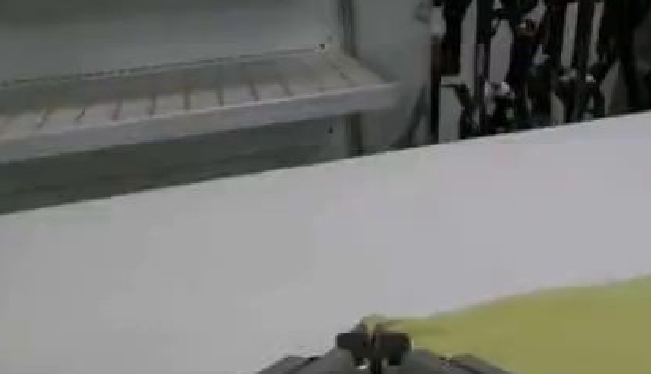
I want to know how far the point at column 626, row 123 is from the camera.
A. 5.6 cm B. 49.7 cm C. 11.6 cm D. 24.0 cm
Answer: B
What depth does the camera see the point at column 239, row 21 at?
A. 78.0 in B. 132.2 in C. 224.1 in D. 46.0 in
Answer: D
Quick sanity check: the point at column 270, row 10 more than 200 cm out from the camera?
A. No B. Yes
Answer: A
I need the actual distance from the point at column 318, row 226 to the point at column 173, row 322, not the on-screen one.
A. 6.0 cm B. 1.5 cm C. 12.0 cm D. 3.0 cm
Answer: C
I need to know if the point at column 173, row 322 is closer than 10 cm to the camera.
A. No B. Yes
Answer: A
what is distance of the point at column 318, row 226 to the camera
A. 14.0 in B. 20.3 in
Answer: A
